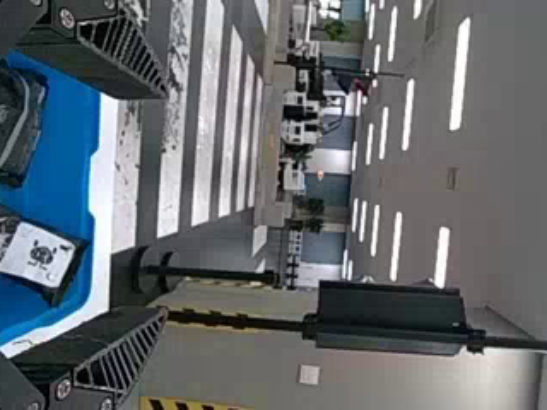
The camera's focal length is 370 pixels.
(1) Compare the depth of the point at column 185, row 154 and the point at column 484, row 395; which is closer to the camera?
Solution: the point at column 484, row 395
(2) Checking: how far is the point at column 264, row 181 from my camera right now (m)?
Solution: 7.59 meters
(3) Is the point at column 175, row 187 less than 6 meters out from the lens? Write 1 for yes and 0 for no.
Solution: 1
